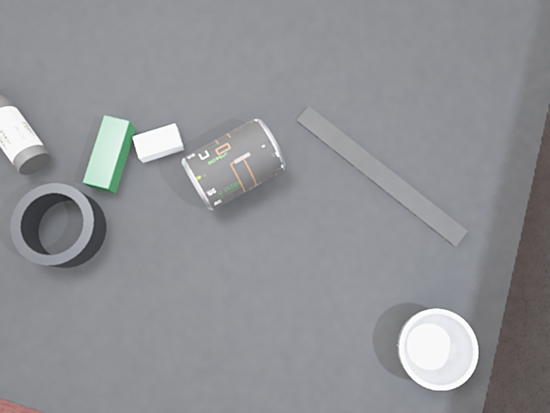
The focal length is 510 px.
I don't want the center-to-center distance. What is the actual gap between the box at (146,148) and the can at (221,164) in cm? 2.6
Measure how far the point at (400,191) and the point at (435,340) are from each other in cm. 19.0
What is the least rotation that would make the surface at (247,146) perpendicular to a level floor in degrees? 89
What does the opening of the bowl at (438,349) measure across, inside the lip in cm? 8.0
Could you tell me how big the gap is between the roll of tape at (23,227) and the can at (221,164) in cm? 12.1
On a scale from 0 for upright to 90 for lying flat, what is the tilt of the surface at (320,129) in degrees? 90
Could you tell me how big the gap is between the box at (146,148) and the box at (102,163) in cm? 0.7
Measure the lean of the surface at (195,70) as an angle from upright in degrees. 90
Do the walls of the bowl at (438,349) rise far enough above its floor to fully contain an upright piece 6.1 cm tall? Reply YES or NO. NO
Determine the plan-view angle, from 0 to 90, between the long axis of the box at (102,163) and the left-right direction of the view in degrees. 76
